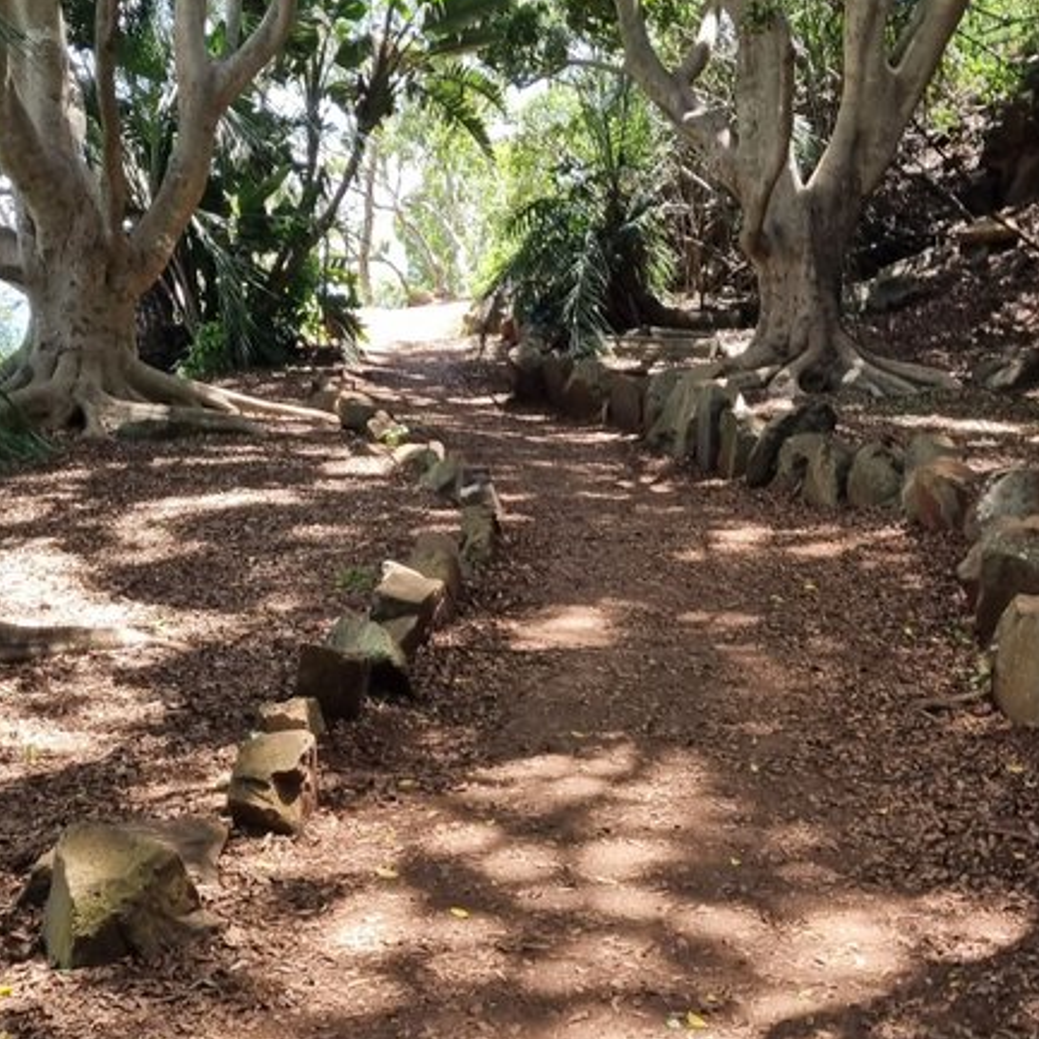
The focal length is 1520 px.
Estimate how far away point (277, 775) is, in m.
4.215
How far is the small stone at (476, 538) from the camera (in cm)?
735.2
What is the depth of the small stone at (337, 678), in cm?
493.4
